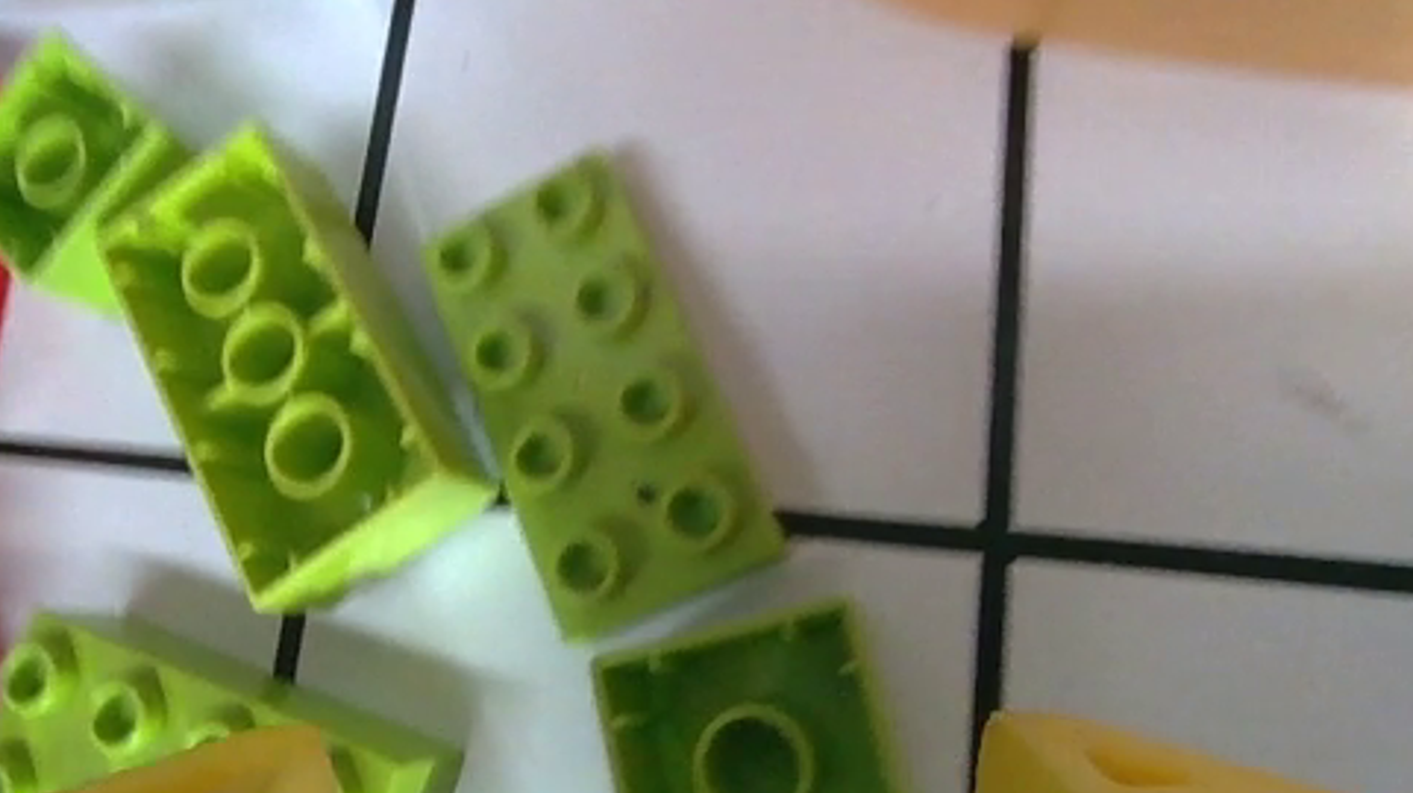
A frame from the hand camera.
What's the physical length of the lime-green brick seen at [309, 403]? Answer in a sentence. In the real world, the longest dimension of the lime-green brick seen at [309, 403] is about 2.6 in.
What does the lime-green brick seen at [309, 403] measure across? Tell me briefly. The lime-green brick seen at [309, 403] is roughly 1.3 in across.
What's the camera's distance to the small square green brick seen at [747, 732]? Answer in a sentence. Seen from the camera, the small square green brick seen at [747, 732] lies at a depth of 5.5 in.
